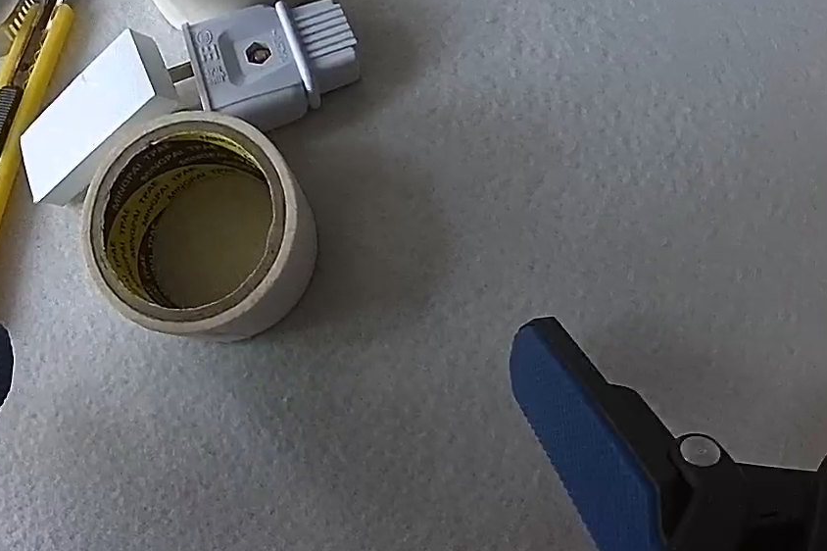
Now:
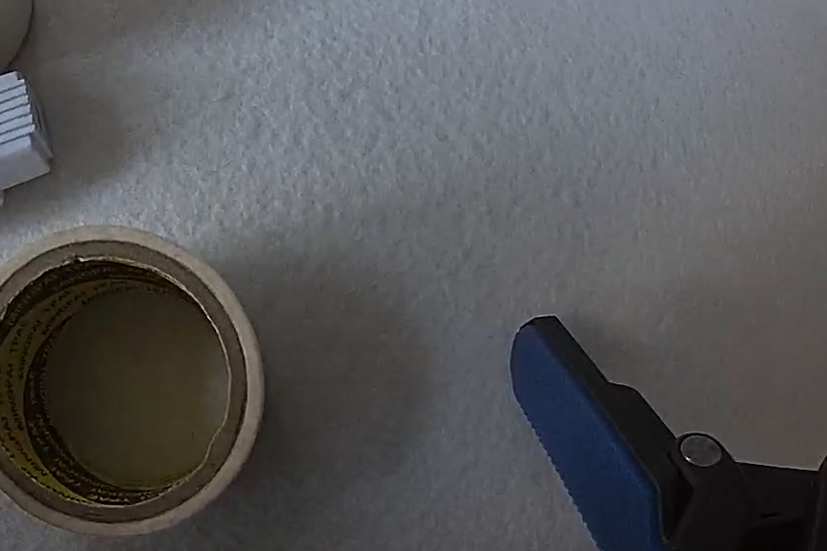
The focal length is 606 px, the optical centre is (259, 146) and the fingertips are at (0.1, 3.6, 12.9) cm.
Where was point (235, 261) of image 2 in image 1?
[511, 146]
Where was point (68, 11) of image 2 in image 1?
out of view
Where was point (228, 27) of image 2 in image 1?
out of view
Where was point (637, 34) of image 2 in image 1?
out of view
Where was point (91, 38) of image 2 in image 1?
out of view
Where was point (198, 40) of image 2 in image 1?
out of view
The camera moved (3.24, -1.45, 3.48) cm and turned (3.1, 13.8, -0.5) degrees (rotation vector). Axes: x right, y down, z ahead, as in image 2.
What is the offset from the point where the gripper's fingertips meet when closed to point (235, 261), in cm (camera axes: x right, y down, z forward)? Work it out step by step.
Same point in image 1: (511, 146)
Lens distortion: too large to triangulate
Estimated depth ≈ 11.8 cm
Right of the camera = (x − centre x) × depth ÷ focal length = (235 − 259) × 11.8 ÷ 606 = -0.5 cm
Down from the camera = (y − centre y) × depth ÷ focal length = (261 − 146) × 11.8 ÷ 606 = 2.2 cm
Offset = (right, down, depth) − fingertips = (-0.5, 2.2, 11.8) − (0.1, 3.6, 12.9) = (-0.6, -1.4, -1.1) cm
Would closing now pinch that exact spot? maybe
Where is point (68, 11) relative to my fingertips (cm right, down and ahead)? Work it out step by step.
Same point in image 1: out of view, so can't triangulate
Estimated depth ≈ 14.2 cm
Right of the camera ≈ -4.7 cm
Down from the camera ≈ -3.3 cm
Offset = (right, down, depth) − fingertips = (-4.7, -3.3, 14.2) − (0.1, 3.6, 12.9) = (-4.8, -6.9, 1.3) cm
Would closing now pinch that exact spot? no
